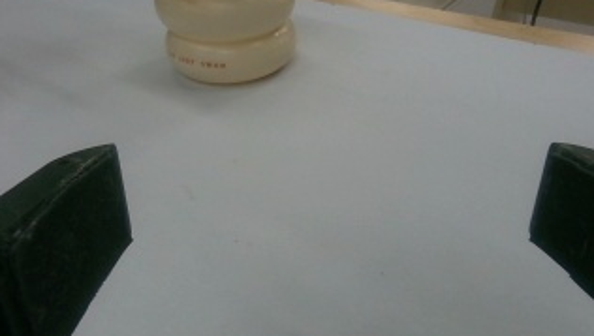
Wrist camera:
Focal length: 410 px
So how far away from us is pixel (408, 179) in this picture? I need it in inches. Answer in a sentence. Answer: The distance from the camera to pixel (408, 179) is 8.7 inches.
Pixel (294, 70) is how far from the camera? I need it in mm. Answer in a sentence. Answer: In camera coordinates, pixel (294, 70) has a depth of 323 millimeters.
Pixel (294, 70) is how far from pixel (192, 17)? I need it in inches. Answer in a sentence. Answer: As the crow flies, pixel (192, 17) to pixel (294, 70) is 3.5 inches.
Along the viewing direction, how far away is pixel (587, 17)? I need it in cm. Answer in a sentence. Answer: In this image, the depth of pixel (587, 17) is roughly 127.0 centimeters.
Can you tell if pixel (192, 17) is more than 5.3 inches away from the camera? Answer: Yes.
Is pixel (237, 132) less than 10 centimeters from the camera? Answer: No.
